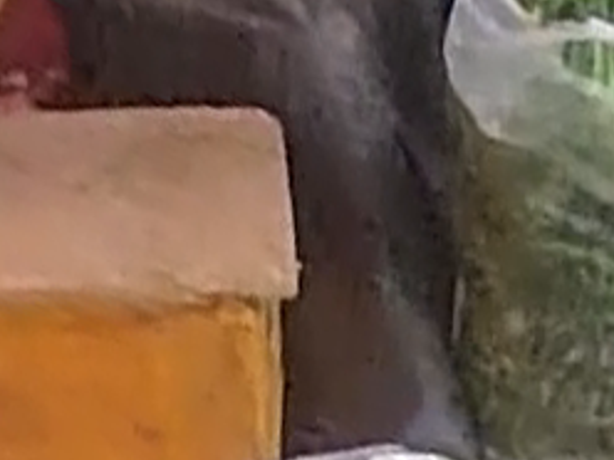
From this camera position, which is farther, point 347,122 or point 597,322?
point 347,122

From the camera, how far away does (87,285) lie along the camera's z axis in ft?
3.844

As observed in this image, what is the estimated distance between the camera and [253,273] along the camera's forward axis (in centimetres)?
122.0

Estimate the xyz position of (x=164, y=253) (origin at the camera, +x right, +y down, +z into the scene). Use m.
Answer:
(-0.097, 0.016, 1.233)

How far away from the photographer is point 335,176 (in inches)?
59.63

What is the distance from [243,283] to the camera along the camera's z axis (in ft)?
3.992

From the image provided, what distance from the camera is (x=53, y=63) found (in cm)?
172.3

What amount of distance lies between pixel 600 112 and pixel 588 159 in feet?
0.148

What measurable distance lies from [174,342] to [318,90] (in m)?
0.389

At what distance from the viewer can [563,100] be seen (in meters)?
1.215

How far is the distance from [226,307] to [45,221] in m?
0.149

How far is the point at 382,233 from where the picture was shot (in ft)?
4.976

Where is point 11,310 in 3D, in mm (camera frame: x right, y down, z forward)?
(-196, 54, 1197)

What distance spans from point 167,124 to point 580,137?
337 mm

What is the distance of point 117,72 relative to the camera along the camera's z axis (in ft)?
5.489

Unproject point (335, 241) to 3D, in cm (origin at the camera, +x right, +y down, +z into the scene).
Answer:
(2.4, 1.0, 153.2)

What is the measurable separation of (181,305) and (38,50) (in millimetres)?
614

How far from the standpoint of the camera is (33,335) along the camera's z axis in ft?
3.956

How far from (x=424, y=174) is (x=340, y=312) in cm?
14.0
